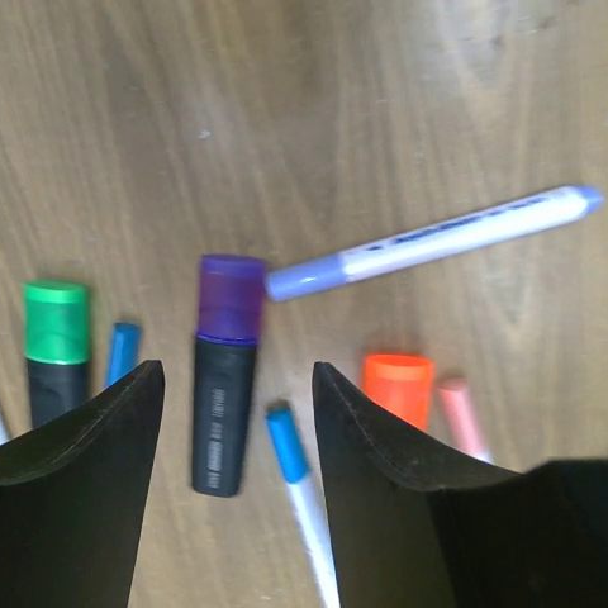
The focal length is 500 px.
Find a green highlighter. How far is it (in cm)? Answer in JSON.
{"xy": [56, 304], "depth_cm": 20.1}
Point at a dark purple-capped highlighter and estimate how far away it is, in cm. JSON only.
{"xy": [231, 290], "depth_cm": 19.2}
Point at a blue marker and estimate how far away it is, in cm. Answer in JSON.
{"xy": [563, 205], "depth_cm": 17.5}
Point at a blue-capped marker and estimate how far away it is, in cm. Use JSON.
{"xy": [303, 494], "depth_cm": 21.7}
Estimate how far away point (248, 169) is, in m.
0.195
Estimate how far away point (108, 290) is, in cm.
21.4
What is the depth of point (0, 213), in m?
0.212
